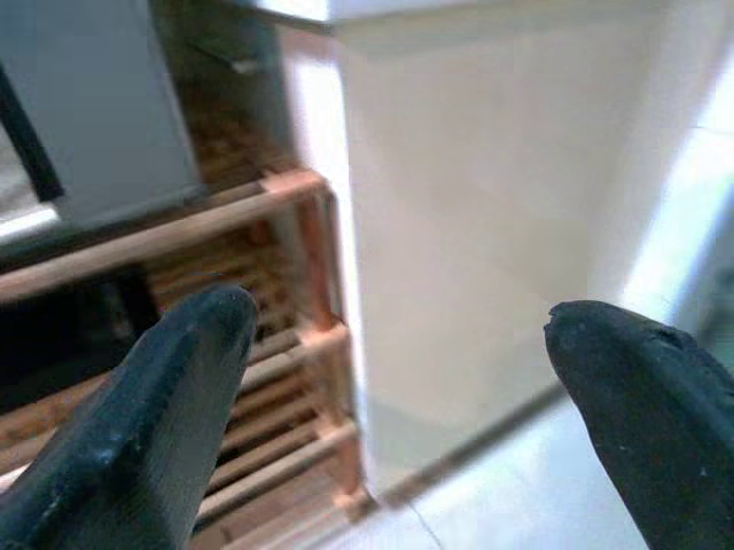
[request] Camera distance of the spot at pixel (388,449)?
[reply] 669 millimetres
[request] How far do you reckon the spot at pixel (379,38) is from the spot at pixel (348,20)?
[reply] 26 millimetres
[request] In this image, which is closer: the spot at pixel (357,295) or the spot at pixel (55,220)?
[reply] the spot at pixel (55,220)
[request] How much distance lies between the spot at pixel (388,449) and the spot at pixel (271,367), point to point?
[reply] 247 millimetres
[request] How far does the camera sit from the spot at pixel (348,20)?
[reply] 315 millimetres
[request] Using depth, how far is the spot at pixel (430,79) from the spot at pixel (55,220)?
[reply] 294 millimetres
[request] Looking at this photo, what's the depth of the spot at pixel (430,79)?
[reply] 366 millimetres
